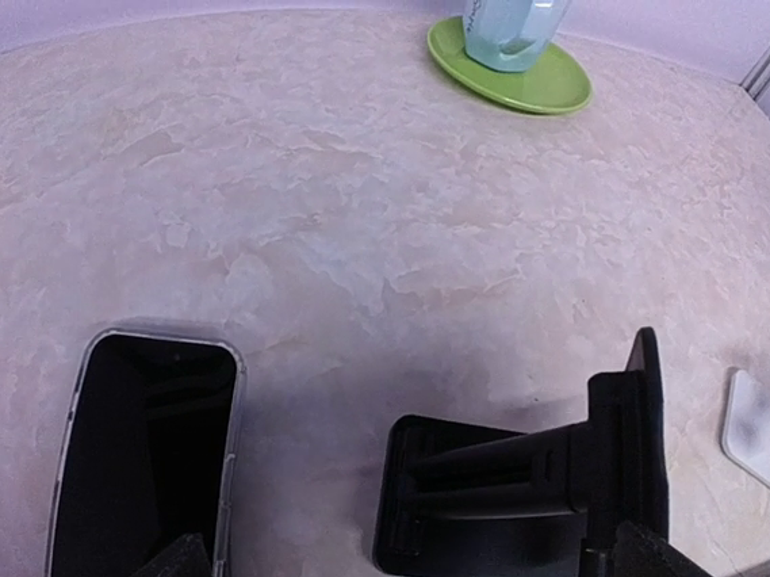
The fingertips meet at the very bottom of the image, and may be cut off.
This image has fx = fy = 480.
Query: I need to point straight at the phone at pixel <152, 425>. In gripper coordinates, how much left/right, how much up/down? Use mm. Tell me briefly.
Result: You'd move 102mm left and 23mm down.
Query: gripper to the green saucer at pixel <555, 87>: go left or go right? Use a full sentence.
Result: With the gripper as reference, the green saucer at pixel <555, 87> sits to the right.
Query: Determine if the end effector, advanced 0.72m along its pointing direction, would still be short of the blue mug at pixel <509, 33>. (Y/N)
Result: N.
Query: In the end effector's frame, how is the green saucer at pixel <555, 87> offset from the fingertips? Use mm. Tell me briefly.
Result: You'd move 130mm right, 111mm up and 360mm forward.
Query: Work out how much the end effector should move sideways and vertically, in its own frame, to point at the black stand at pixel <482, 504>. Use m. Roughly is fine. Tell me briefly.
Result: It's 0.02m right and 0.03m down.
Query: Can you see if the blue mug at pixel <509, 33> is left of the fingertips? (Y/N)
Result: N.
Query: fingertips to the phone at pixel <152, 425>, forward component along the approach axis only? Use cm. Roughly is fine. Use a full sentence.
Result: Projected onto the approach axis, the distance from the fingertips to the phone at pixel <152, 425> comes to 7cm.
